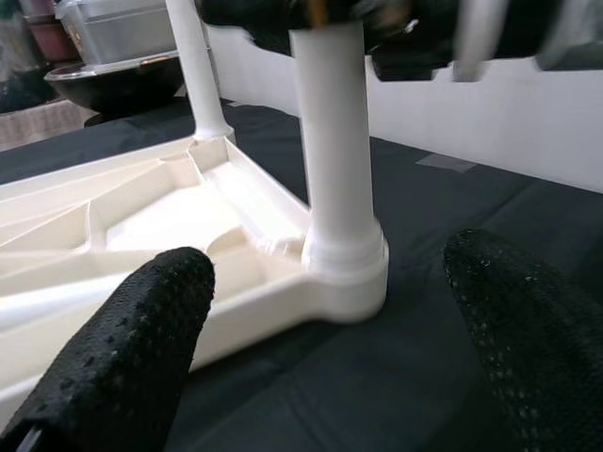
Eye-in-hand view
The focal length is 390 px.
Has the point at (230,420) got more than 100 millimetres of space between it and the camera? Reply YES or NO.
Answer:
YES
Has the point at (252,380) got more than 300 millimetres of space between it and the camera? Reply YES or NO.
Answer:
NO
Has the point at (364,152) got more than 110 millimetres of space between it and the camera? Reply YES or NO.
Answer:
YES
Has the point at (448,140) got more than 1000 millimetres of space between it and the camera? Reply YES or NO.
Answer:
NO
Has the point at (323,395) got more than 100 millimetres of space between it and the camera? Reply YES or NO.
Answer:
YES
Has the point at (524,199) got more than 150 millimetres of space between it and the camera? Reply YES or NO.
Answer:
YES
